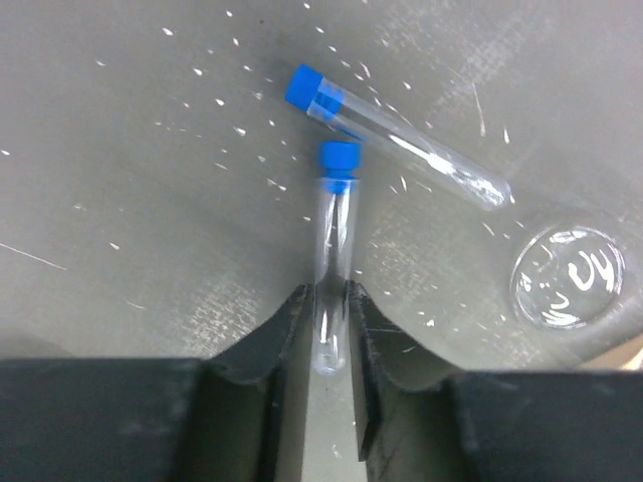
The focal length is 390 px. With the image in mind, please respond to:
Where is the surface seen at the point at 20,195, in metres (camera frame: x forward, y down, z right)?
(0.140, -0.017, -0.111)

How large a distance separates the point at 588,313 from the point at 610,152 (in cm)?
6.4

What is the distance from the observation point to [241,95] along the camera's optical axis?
0.134 metres

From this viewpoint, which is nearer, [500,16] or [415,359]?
[415,359]

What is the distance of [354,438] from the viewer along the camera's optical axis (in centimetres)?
17.0

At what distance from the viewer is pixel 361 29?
0.424 ft

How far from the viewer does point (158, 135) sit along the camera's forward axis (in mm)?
136

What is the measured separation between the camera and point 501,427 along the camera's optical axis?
3.1cm

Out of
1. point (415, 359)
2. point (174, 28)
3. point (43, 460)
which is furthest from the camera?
point (174, 28)

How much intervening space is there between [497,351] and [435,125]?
0.313 feet

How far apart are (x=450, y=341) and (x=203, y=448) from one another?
0.140 m

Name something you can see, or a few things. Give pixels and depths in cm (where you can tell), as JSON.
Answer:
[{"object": "tube", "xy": [332, 252], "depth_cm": 14.6}, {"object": "blue cap", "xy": [341, 157], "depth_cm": 12.9}, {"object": "tabletop", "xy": [132, 201], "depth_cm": 14.2}, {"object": "small clear round dish", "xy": [565, 276]}]

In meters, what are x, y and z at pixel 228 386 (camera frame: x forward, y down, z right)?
(0.042, 0.015, -0.010)

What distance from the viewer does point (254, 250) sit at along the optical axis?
0.147 meters

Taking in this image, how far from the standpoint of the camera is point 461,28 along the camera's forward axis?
13.0 cm

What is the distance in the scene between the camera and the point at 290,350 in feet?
0.274

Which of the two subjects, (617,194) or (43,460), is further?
(617,194)

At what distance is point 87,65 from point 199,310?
9.4cm
